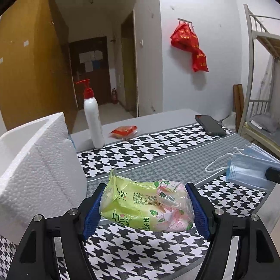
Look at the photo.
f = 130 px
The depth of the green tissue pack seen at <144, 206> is 3.3 inches.
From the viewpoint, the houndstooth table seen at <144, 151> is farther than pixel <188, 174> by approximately 3.4 inches.
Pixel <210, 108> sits 66.0 inches from the camera.
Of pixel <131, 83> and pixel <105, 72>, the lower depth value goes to pixel <131, 83>.
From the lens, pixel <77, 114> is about 126.5 inches away.
